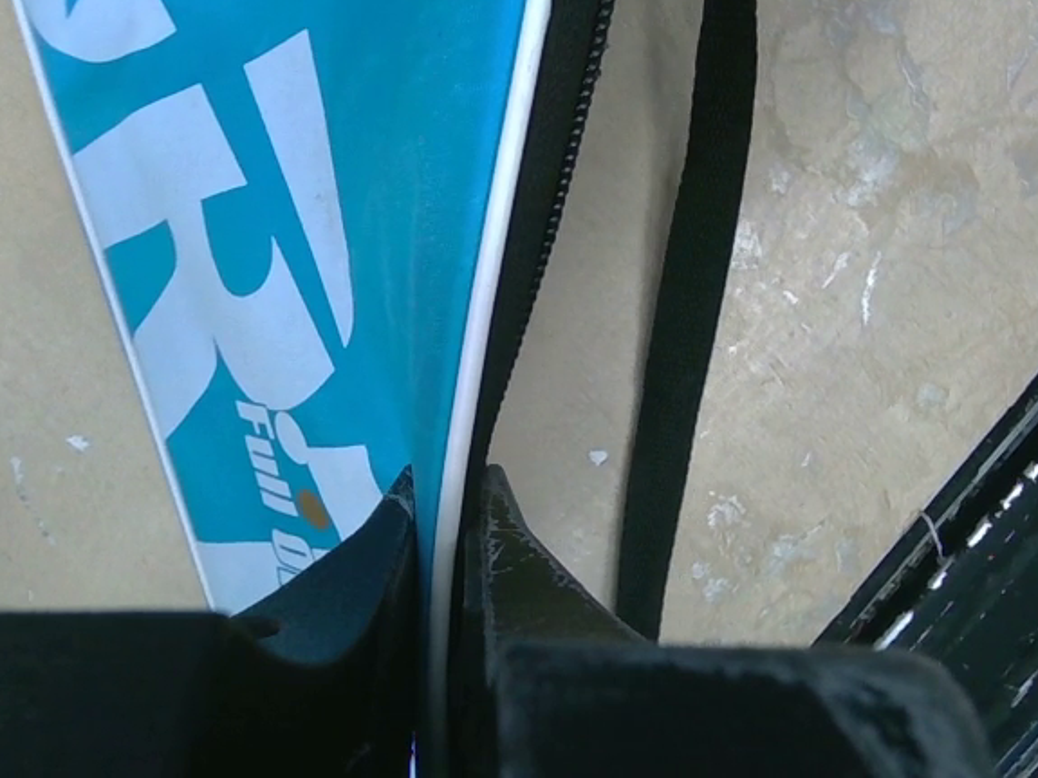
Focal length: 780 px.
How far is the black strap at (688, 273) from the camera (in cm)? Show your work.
Physical size ~ 1.9 cm
Edges: (664, 269), (724, 279)
Apparent size = sqrt((724 - 664)**2 + (279 - 269)**2) = 61 px
Depth = focal length * physical size / apparent size = 780 * 1.9 / 61 = 24.3 cm
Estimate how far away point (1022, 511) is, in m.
0.251
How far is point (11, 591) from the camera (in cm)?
24.8
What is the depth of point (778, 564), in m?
0.254
